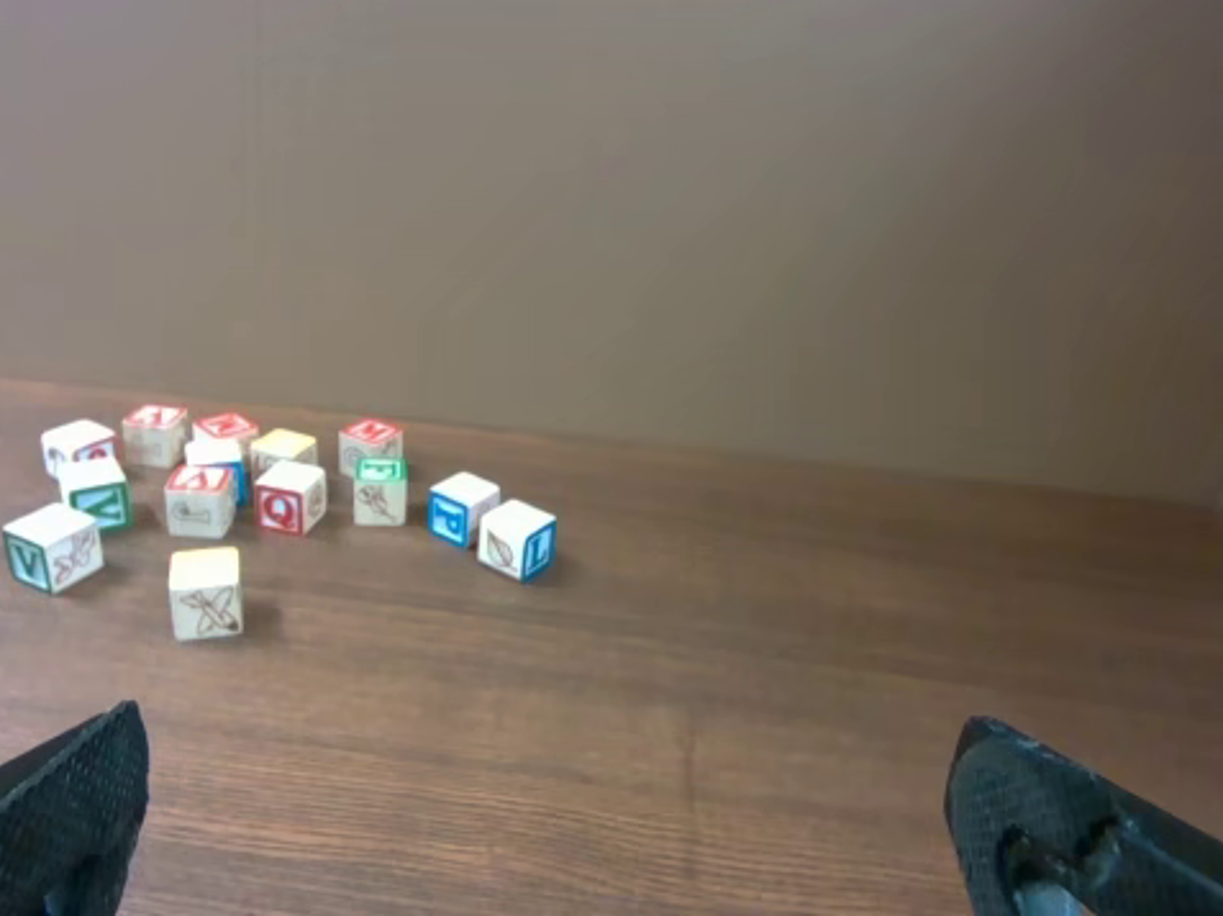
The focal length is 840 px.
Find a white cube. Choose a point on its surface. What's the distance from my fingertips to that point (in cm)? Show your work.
Where the fingertips would meet: at (546, 757), depth ≈ 9.5 cm
White cube: at (52, 540), depth ≈ 39.7 cm
Forward = object depth - fingertip depth = 39.7 - 9.5 = 30.2 cm
Right of the fingertips ≈ -23.8 cm
Down from the fingertips ≈ 0.8 cm
Total distance = √(forward² + right² + down²) = √(30.2² + (-23.8)² + 0.8²) = 38.5 cm
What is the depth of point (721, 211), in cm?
56.9
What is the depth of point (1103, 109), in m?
0.533
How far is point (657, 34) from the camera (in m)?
0.523
